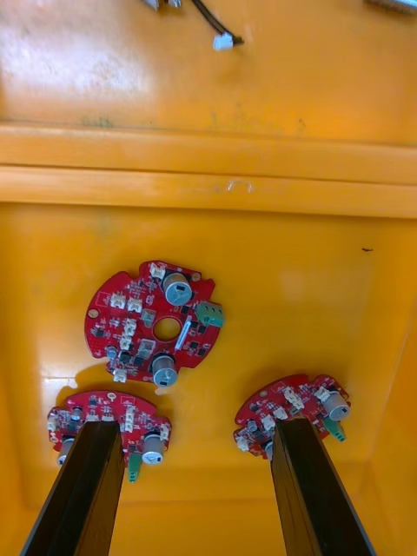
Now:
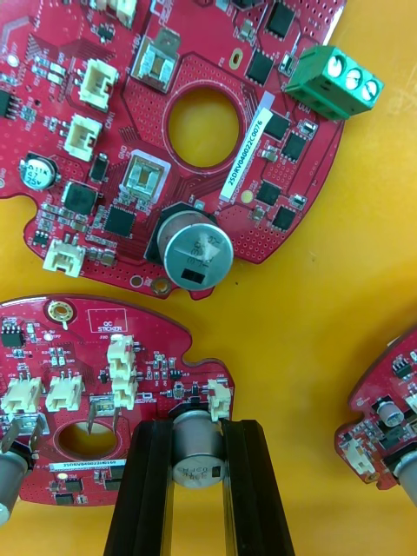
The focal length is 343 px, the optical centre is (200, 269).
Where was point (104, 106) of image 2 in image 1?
[132, 334]
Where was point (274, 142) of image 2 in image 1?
[193, 329]
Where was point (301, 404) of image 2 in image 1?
[221, 420]
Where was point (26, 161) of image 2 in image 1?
[107, 347]
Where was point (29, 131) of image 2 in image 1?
[108, 339]
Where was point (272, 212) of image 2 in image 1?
[196, 350]
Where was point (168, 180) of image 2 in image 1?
[155, 346]
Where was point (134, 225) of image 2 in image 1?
[143, 361]
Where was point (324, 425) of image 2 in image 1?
[233, 429]
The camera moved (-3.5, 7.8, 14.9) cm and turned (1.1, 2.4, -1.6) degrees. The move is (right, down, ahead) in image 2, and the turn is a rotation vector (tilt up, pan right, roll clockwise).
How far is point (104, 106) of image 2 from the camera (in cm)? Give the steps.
Same point in image 1: (132, 334)
Lens distortion: small
With the camera's turn undone = (132, 334) rotated by (-1.1, -2.4, 1.6) degrees = (115, 339)
Parallax in y = 339 - 106 = 233 px
Pixels from centre = 339 - 269 = 70 px
Depth = (focal length * move down - pixels from centre * move ahead) / parallax = (343 * 7.8 - 70 * 14.9) / 233 = (2675.4 - 1043) / 233 = 1632.4 / 233 = 7.0 cm
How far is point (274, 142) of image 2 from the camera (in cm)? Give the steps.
Same point in image 1: (193, 329)
Lens distortion: small
With the camera's turn undone = (193, 329) rotated by (-1.1, -2.4, 1.6) degrees = (177, 336)
Parallax in y = 336 - 142 = 194 px
Pixels from centre = 336 - 269 = 67 px
Depth = (focal length * move down - pixels from centre * move ahead) / parallax = (343 * 7.8 - 67 * 14.9) / 194 = (2675.4 - 998.3) / 194 = 1677.1 / 194 = 8.6 cm
